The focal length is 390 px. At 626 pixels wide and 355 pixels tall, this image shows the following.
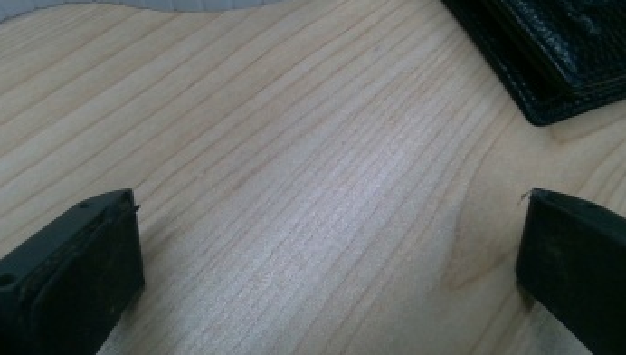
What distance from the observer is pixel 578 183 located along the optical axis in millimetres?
112

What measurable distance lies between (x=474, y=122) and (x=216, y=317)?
91 mm

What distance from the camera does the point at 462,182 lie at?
110 millimetres

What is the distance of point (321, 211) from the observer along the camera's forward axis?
0.103 metres

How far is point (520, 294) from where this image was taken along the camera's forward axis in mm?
97

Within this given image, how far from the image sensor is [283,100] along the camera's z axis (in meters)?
0.119

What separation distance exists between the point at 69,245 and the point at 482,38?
12.8 centimetres

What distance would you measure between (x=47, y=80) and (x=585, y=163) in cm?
16.2

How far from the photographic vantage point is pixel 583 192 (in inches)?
4.34

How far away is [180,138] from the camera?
0.364ft

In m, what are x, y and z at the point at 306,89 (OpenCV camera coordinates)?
(-0.002, -0.027, 0.121)

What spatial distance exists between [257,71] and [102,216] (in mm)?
71

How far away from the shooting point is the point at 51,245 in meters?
0.059

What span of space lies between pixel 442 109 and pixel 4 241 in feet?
0.413

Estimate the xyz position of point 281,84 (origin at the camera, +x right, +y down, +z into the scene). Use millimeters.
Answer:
(-10, -29, 122)

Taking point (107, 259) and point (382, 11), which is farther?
point (382, 11)

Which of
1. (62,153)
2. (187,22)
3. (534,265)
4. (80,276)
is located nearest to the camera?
(80,276)

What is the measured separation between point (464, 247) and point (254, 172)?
58 millimetres

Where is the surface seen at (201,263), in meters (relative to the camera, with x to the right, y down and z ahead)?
(-0.028, 0.021, 0.095)

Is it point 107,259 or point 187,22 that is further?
point 187,22

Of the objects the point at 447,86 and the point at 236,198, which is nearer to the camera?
the point at 236,198

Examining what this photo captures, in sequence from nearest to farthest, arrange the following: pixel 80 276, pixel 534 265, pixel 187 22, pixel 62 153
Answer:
pixel 80 276 → pixel 534 265 → pixel 62 153 → pixel 187 22

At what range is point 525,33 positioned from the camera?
114mm
